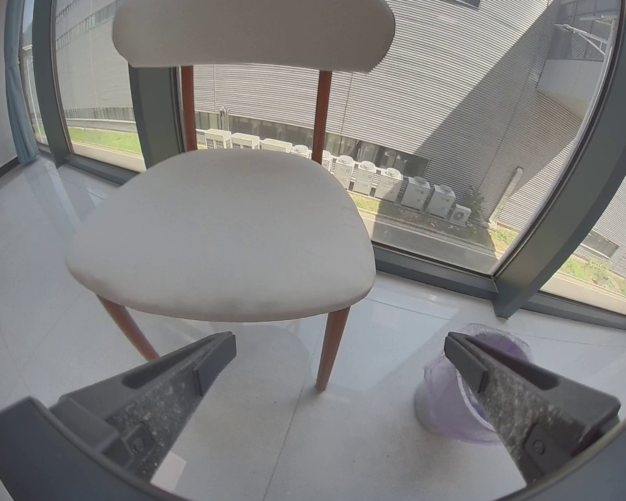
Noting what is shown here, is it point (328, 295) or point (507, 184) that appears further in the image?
point (507, 184)

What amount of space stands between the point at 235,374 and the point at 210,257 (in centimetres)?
43.7

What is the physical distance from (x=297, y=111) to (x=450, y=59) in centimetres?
44.2

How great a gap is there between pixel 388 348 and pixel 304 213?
0.509m

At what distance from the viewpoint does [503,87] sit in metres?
0.353

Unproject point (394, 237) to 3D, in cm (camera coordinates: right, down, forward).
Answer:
(29.6, -4.4, 78.1)

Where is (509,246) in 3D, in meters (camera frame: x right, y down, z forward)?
(0.714, 0.000, 0.645)

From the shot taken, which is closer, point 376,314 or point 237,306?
point 237,306

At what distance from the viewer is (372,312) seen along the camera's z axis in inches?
26.82

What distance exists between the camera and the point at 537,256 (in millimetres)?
521

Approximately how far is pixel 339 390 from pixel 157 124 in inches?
39.22

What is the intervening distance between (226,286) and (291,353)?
1.458 ft

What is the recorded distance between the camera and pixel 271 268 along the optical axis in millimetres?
218

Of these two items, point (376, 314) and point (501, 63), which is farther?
point (376, 314)

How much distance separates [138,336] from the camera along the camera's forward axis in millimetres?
313

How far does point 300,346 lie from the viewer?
1.937 ft

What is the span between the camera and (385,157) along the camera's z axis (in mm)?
602

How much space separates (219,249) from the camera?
225 millimetres

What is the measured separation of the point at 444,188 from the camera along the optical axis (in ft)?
1.971

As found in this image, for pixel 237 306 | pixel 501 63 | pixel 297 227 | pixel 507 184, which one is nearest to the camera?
pixel 237 306

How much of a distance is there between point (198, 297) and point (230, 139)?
70.2 centimetres

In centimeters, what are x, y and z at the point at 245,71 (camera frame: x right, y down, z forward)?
(-21.7, -52.9, 54.1)

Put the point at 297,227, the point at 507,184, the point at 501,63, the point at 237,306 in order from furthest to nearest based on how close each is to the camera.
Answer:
1. the point at 507,184
2. the point at 501,63
3. the point at 297,227
4. the point at 237,306
